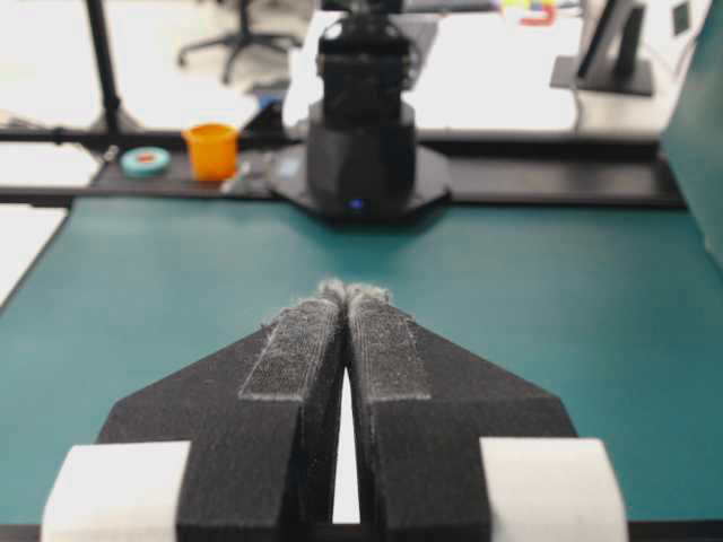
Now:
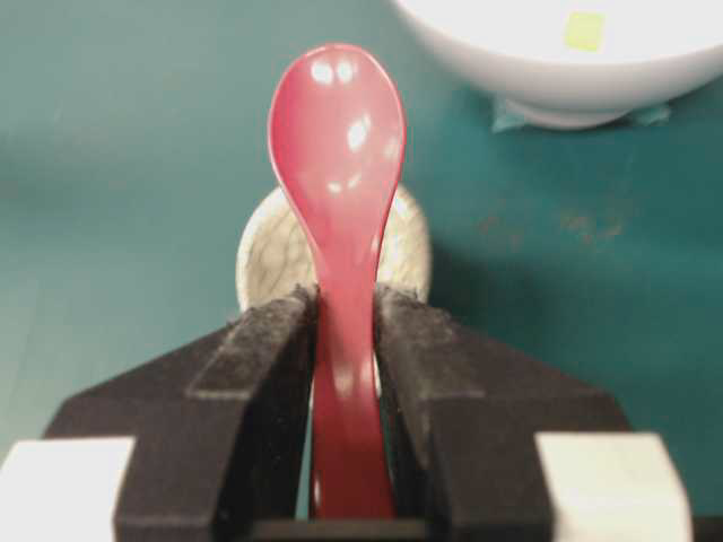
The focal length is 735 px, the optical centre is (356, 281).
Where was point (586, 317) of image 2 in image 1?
out of view
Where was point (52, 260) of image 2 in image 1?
out of view
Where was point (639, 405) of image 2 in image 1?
out of view
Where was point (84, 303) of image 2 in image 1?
out of view
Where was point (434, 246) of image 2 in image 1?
out of view
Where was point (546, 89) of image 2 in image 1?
out of view
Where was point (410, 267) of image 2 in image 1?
out of view
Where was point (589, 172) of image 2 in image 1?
out of view
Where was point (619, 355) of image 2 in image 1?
out of view
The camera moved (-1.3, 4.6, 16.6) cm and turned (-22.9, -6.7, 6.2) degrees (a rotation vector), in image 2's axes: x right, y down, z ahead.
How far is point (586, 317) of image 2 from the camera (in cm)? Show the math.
In image 1: out of view, so can't triangulate
Depth by eye: about 23.5 cm
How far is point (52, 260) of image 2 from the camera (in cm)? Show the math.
In image 1: out of view, so can't triangulate
Depth by eye: about 27.7 cm
